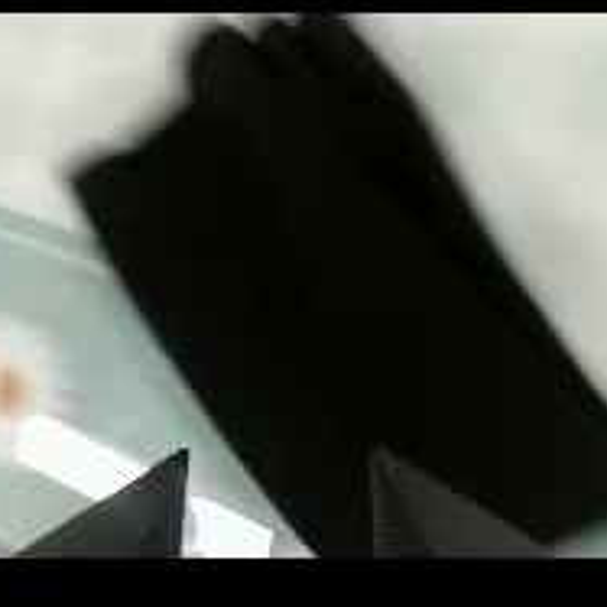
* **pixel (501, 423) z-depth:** 37 cm
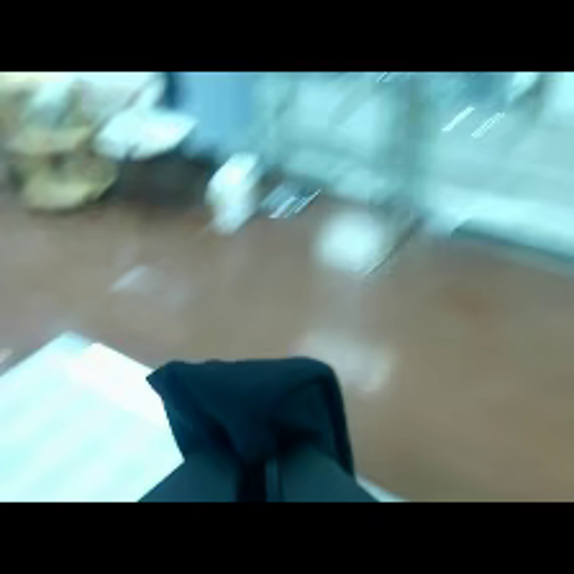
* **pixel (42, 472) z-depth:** 82 cm
